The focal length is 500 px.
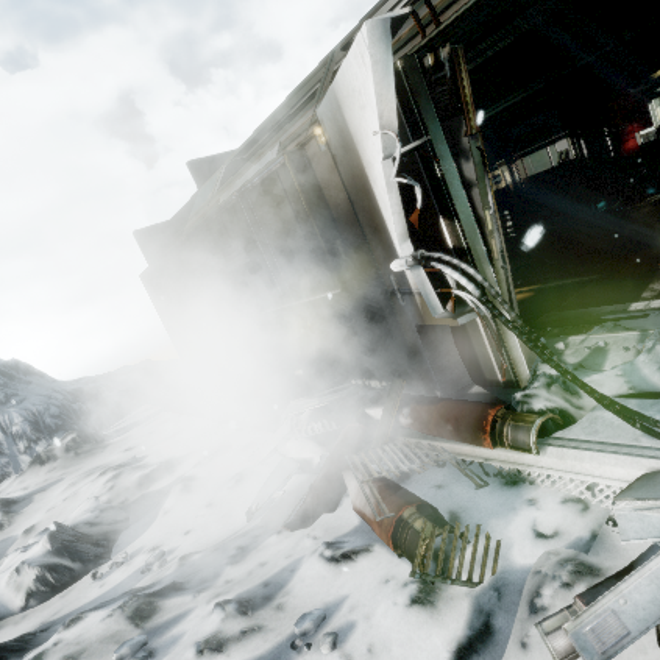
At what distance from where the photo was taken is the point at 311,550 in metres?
3.37

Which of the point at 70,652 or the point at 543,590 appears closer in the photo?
the point at 543,590

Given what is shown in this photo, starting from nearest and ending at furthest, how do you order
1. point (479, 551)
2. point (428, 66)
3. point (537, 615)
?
point (537, 615) → point (479, 551) → point (428, 66)

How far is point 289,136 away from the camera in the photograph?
5.75 metres

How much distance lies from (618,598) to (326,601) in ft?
5.19

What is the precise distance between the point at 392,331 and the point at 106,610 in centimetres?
337

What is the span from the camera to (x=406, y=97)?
3.70 meters

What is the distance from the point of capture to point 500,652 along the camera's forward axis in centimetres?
226

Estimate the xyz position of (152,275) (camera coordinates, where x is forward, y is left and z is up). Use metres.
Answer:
(10.46, 3.54, 1.10)

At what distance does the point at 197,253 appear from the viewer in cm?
802

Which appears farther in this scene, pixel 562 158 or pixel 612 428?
pixel 562 158

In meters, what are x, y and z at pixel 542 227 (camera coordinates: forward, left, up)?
(12.29, -5.42, 2.62)

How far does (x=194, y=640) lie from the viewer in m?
2.77

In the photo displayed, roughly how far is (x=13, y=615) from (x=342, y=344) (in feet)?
13.1

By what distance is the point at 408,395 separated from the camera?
4453 millimetres

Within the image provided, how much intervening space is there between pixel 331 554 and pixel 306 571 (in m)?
0.19

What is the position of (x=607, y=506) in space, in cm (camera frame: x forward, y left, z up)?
(262, -154, -98)

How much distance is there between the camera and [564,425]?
3.13 metres

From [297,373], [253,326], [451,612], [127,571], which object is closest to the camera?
[451,612]

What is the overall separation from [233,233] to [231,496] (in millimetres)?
3348

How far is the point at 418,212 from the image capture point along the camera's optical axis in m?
3.47

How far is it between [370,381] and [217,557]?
2244 millimetres

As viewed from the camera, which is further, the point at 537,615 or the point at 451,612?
the point at 451,612
